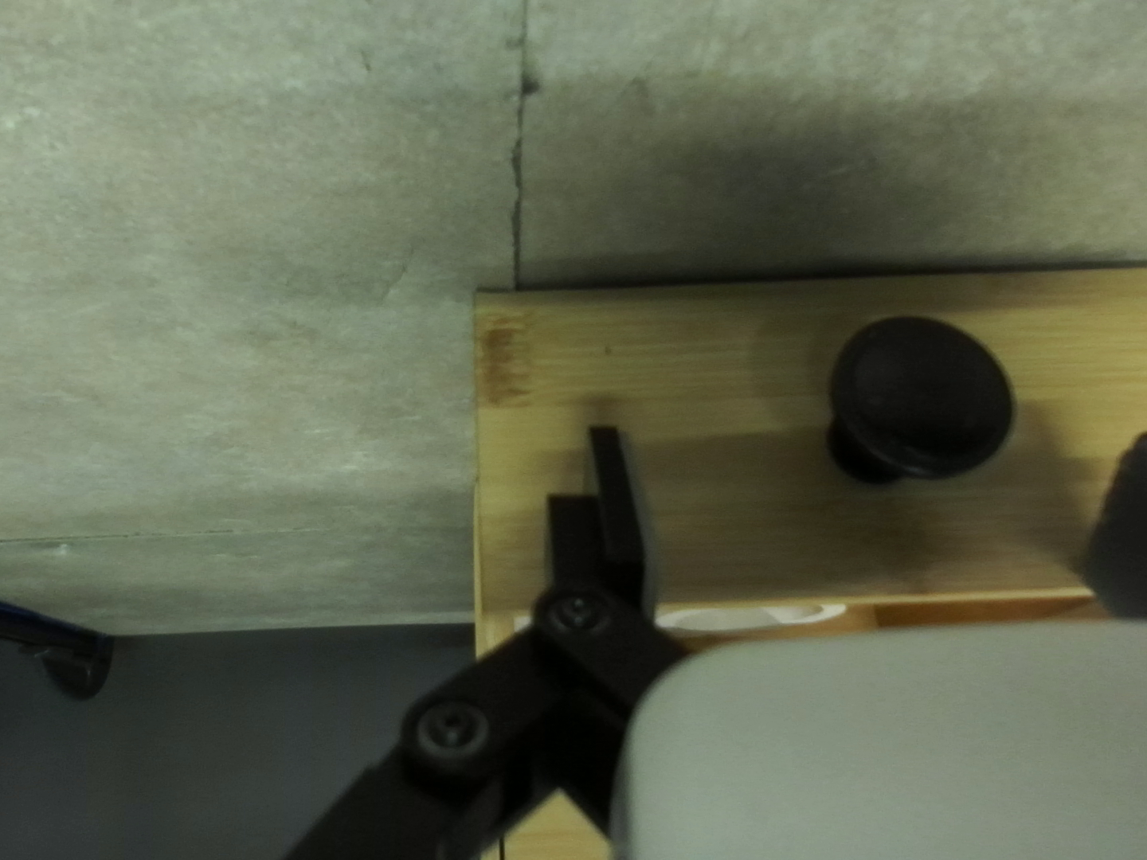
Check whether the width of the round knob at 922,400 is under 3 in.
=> Yes
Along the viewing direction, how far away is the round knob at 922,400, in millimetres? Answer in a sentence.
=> The range from the camera to the round knob at 922,400 is 154 mm.
